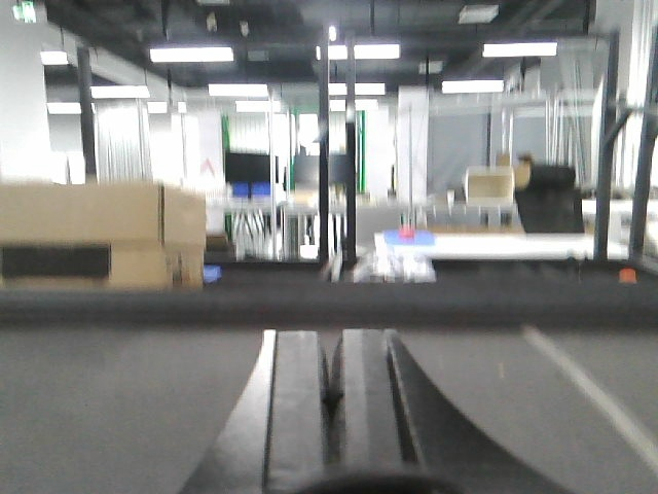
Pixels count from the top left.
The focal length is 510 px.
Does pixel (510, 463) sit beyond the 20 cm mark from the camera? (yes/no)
no
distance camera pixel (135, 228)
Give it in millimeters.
1052 mm
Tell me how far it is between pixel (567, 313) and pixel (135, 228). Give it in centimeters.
87.1 cm
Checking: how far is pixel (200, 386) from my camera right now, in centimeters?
75.4 cm
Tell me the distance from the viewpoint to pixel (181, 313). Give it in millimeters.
1038 mm
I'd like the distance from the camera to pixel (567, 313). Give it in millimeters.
979 mm
